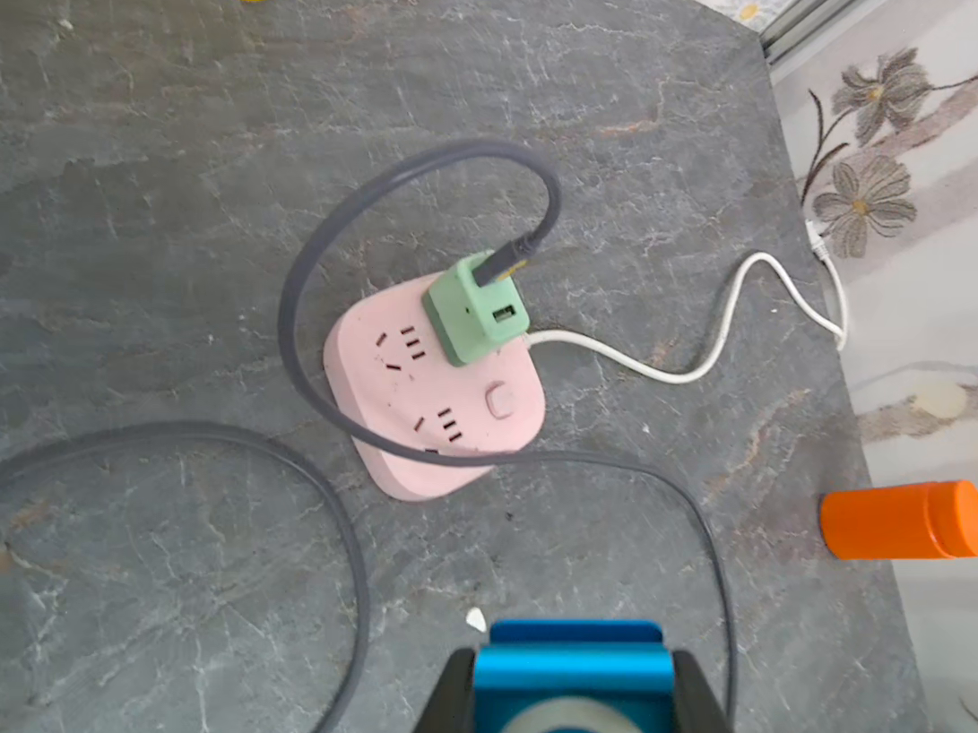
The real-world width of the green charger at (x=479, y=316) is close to 4 cm.
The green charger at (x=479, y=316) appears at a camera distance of 27 cm.
